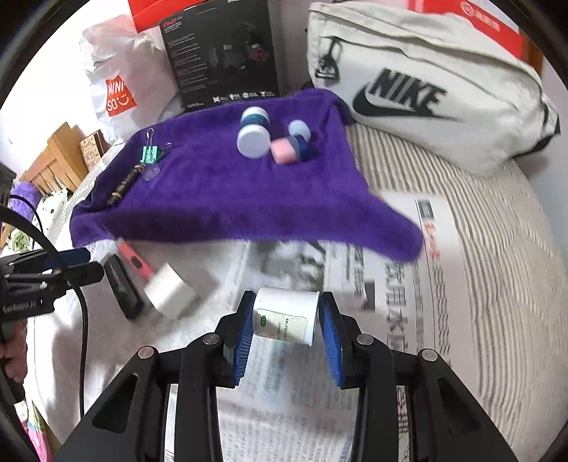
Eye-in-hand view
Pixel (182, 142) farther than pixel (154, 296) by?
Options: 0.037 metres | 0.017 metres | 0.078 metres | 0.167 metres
0.167 metres
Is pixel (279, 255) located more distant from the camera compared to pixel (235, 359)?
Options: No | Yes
Yes
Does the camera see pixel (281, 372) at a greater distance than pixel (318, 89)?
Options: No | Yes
No
